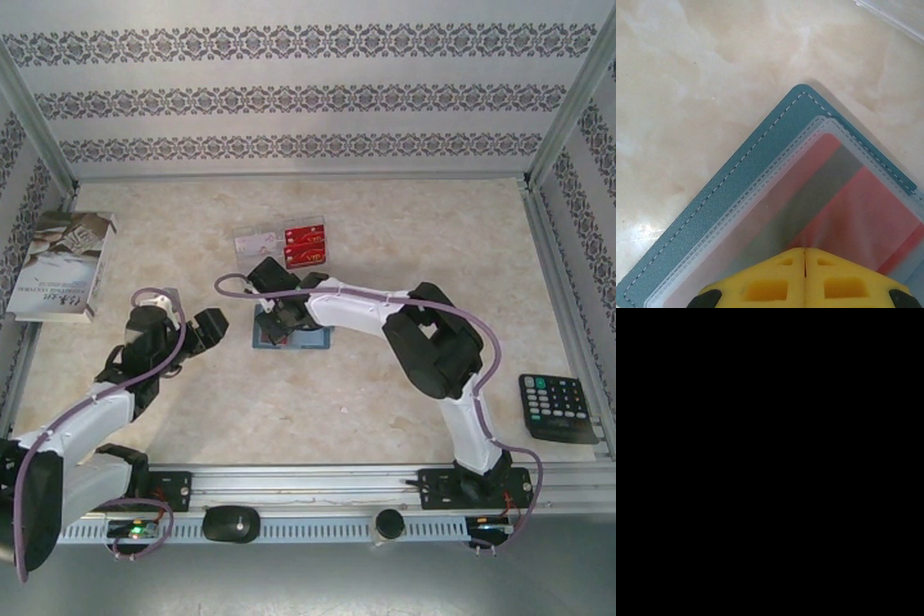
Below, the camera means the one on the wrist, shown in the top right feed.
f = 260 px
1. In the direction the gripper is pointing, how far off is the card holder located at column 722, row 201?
around 15 mm
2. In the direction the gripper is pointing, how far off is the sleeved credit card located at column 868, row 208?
around 13 mm
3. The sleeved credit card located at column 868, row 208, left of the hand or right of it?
right
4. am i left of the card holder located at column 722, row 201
no
